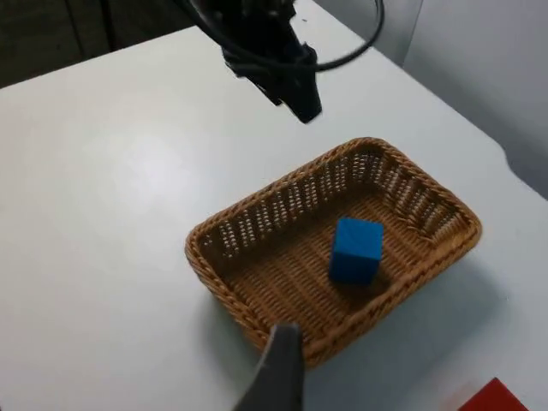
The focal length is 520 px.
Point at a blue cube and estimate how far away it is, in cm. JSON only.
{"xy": [356, 252], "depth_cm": 55.0}
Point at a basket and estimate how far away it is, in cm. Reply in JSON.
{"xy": [259, 254], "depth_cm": 60.3}
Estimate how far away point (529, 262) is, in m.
0.644
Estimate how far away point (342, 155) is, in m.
0.643
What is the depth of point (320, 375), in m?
0.532
